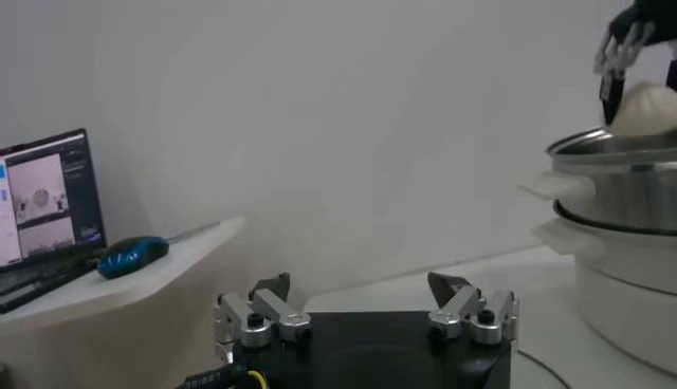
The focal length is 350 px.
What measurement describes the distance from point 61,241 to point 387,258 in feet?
2.046

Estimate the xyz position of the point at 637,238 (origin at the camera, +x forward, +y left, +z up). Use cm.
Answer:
(30.2, -26.0, -3.6)

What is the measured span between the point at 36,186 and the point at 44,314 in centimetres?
45.8

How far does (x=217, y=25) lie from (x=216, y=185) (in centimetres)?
31.4

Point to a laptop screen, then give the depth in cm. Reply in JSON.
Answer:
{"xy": [42, 200], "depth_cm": 65.3}

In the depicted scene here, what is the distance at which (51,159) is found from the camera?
0.659m

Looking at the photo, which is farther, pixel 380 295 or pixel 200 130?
pixel 200 130

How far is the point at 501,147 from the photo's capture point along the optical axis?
0.658 metres

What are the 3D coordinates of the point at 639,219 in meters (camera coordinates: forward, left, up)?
(0.300, -0.260, -0.019)

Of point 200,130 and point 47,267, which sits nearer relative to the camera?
point 47,267

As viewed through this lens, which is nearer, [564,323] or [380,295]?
[564,323]

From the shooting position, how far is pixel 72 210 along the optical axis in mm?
646

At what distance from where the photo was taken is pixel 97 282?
15.74 inches

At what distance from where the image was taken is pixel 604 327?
1.222 feet

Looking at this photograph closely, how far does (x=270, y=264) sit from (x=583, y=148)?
0.594 m

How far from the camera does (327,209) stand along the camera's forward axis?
2.339ft

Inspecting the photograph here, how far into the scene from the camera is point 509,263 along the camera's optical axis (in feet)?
2.105

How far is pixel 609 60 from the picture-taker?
1.234ft
